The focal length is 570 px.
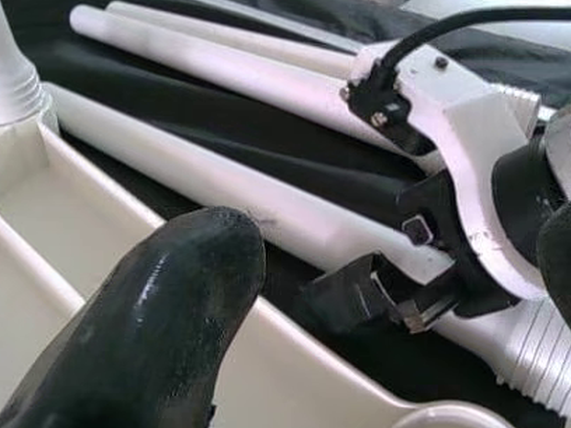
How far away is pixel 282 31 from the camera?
0.57 m

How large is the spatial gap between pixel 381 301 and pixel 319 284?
35 mm

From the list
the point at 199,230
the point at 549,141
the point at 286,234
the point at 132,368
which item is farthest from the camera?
the point at 286,234

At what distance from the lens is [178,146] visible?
1.116ft

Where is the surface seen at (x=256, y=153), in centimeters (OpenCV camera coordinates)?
(-1.8, -4.0, 37.4)

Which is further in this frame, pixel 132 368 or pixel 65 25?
pixel 65 25

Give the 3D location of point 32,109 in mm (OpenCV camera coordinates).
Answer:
(-132, -55, 314)

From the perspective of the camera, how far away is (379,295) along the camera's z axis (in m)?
0.22

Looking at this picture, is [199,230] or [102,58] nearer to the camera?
[199,230]

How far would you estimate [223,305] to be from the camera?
0.09 meters

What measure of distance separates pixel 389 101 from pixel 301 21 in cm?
43.2

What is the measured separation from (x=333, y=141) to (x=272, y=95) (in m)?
0.06

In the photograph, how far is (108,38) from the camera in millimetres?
491

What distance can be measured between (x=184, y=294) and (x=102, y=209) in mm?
251

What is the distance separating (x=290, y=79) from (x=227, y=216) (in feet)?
1.05

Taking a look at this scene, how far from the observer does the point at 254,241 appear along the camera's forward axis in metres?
0.10

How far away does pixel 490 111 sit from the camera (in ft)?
0.67

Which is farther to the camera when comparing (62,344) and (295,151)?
(295,151)

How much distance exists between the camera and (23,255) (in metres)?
0.26

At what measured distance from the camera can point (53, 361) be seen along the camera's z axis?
6.4 centimetres

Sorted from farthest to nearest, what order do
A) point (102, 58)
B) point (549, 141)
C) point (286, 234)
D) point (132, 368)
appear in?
point (102, 58) → point (286, 234) → point (549, 141) → point (132, 368)

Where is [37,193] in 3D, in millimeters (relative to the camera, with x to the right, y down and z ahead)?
(-131, -11, 319)

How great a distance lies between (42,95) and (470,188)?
0.24m
